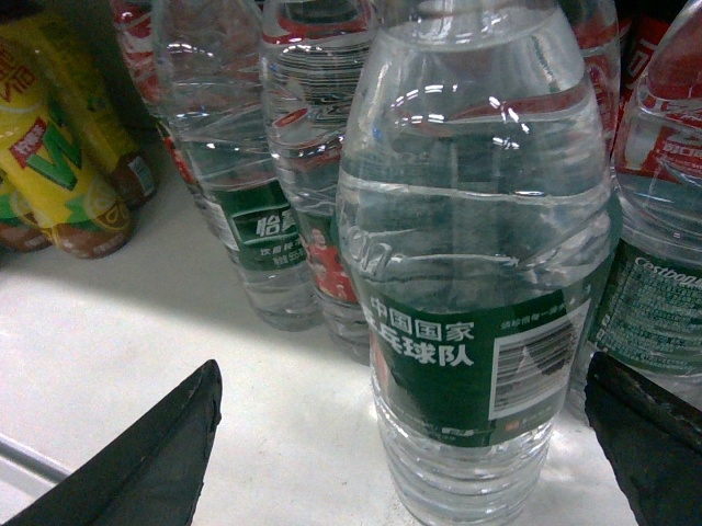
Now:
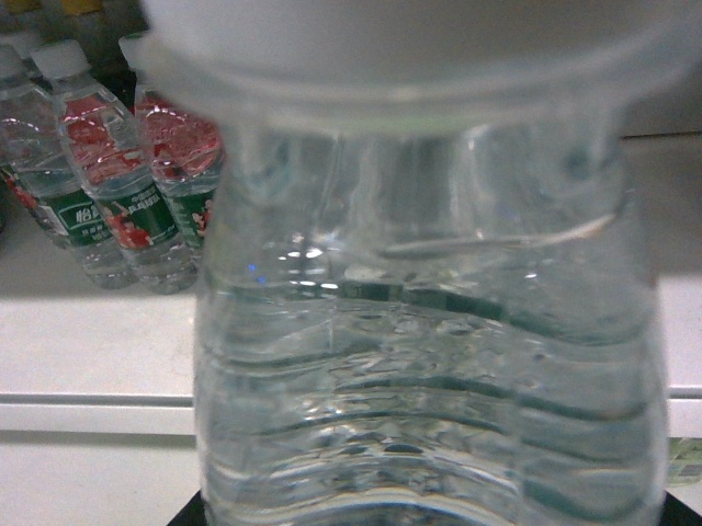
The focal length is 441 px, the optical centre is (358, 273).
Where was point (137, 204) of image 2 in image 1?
hidden
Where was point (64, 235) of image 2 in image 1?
[232, 249]
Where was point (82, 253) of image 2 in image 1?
[253, 279]
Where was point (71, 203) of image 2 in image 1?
[254, 204]
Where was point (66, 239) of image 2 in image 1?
[234, 256]
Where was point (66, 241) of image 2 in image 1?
[234, 259]
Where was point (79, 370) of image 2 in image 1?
[226, 488]
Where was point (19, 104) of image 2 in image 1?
[199, 13]
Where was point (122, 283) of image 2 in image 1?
[298, 324]
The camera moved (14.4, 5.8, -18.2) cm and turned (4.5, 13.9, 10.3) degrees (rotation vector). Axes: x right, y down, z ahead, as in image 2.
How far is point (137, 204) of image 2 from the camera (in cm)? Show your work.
In image 1: hidden, so can't triangulate
Depth by eye ~ 36.4 cm
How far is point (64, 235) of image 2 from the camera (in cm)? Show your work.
In image 1: (232, 249)
Lens distortion: small
Without the rotation = (232, 249) rotated by (-4.5, -13.9, -10.3) degrees = (106, 319)
Disparity in y = 319 - 235 = 84 px
Pixels from centre = 319 - 273 = 46 px
Depth = (focal length * move down - pixels from centre * move ahead) / disparity = (441 * 5.8 - 46 * (-18.2)) / 84 = (2557.8 - (-837.2)) / 84 = 3395 / 84 = 40.4 cm
